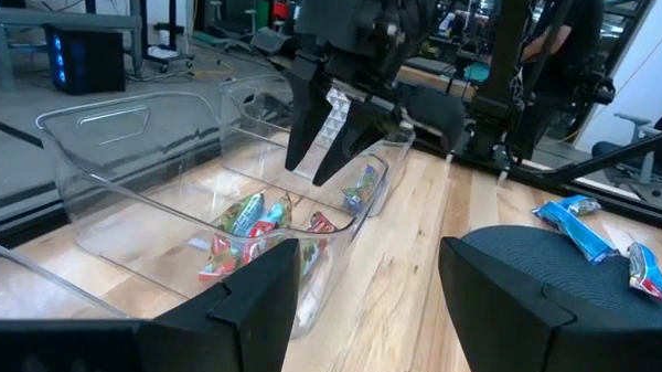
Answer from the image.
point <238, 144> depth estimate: 48 centimeters
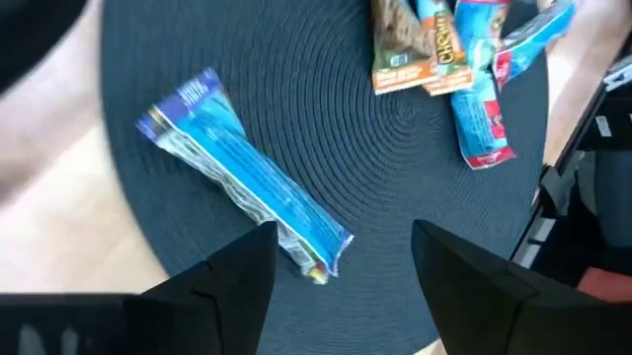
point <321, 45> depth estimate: 20 centimeters
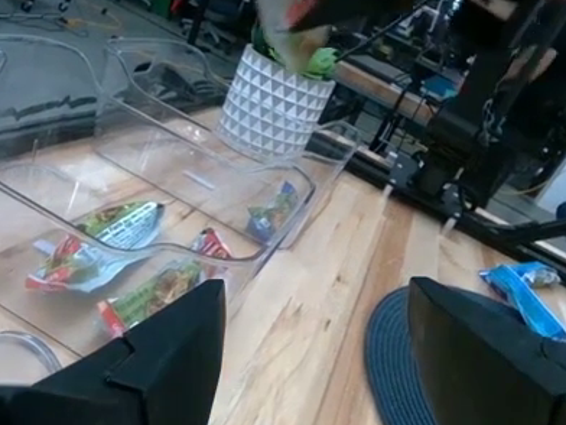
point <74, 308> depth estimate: 29 centimeters
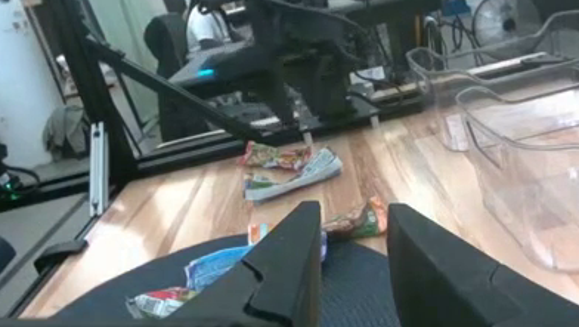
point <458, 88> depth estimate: 66 centimeters
